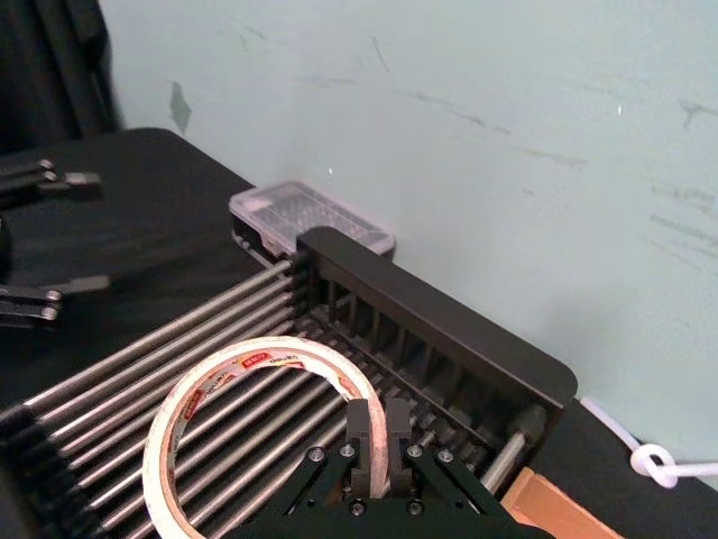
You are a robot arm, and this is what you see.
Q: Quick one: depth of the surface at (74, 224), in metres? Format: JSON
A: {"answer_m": 0.491}
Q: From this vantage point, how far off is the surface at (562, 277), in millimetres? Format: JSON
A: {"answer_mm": 312}
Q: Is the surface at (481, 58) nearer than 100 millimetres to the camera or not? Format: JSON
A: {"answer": false}
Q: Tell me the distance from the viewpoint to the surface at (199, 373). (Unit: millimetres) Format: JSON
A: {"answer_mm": 186}
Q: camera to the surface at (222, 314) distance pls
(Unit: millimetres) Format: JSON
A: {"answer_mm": 309}
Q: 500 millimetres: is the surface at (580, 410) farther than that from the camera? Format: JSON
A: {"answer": false}
